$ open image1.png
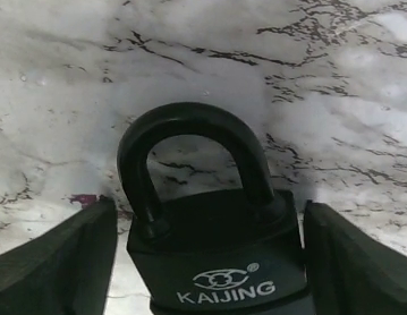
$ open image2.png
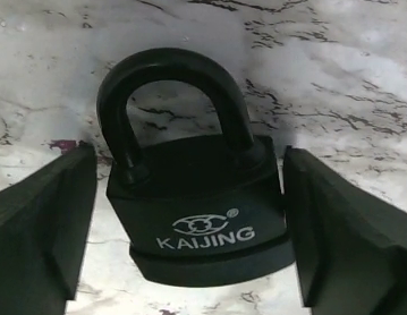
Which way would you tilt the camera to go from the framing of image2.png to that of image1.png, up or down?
up

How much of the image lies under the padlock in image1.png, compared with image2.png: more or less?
less

